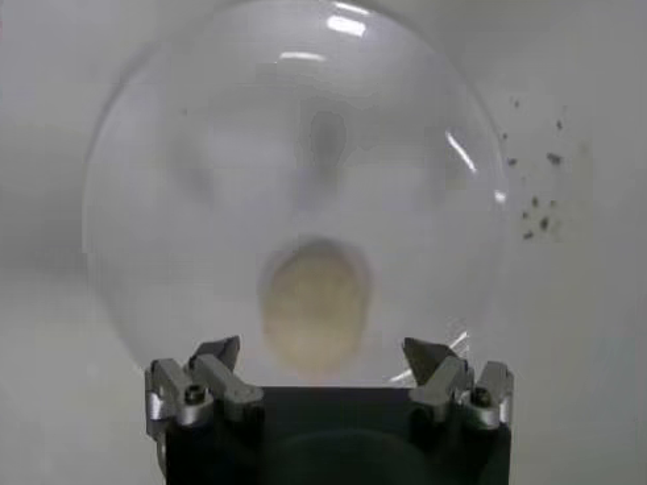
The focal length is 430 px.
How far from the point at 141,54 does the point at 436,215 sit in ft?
0.839

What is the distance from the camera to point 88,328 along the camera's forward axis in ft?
1.007

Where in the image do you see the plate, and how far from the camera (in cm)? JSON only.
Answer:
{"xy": [193, 171], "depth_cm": 31.0}

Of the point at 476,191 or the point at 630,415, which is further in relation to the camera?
the point at 630,415

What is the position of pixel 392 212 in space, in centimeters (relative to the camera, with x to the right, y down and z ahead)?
(5.4, -2.4, 35.0)

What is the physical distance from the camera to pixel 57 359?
0.995 feet

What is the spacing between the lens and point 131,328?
0.288 metres

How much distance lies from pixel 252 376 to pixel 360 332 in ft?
0.301

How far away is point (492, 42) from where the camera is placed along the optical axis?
1.189 ft

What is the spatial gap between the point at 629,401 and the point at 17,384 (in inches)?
20.50

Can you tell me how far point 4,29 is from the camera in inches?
11.34

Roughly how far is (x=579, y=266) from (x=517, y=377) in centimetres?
11.2

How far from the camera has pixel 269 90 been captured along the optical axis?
0.317 metres

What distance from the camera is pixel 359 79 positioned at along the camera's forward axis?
0.328 meters

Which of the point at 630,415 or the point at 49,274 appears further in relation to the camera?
the point at 630,415

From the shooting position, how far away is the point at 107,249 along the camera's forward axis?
28.7cm

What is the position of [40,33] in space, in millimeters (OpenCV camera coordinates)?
(-200, -147, 292)

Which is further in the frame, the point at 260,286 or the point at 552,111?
the point at 552,111
